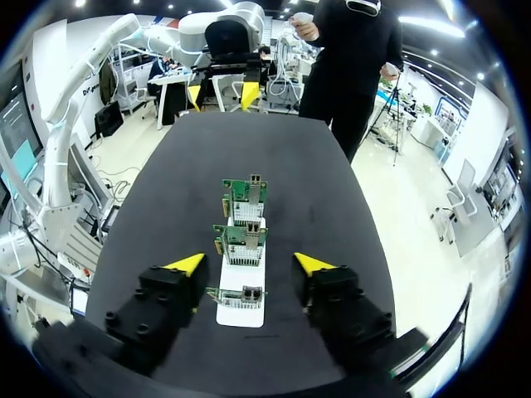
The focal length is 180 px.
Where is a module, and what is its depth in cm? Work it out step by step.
Pixel: (244, 203)
Edges: (222, 200), (265, 200)
Size in the image = 265 - 222 = 43 px
True size ≈ 6.7 cm
Distance = focal length × true size / size in the image = 180 × 6.7 / 43 = 28.0 cm
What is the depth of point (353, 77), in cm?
62.6
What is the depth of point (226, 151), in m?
0.53
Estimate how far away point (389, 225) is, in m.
1.28
